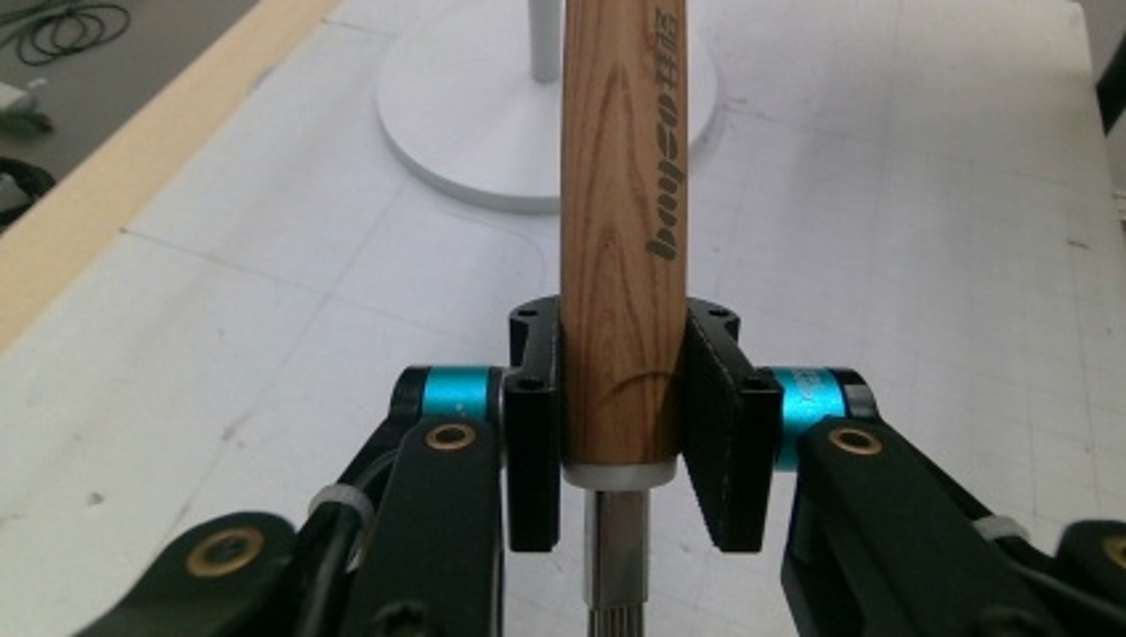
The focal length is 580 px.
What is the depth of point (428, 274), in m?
0.291
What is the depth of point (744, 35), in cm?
39.0
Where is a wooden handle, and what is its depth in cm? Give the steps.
Location: (622, 306)
Edge pixels: (564, 232), (683, 232)
Size in the image = 683 - 564 = 119 px
Actual size ≈ 1.9 cm
Distance = focal length × actual size / size in the image = 580 × 1.9 / 119 = 9.3 cm
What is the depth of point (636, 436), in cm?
9.0
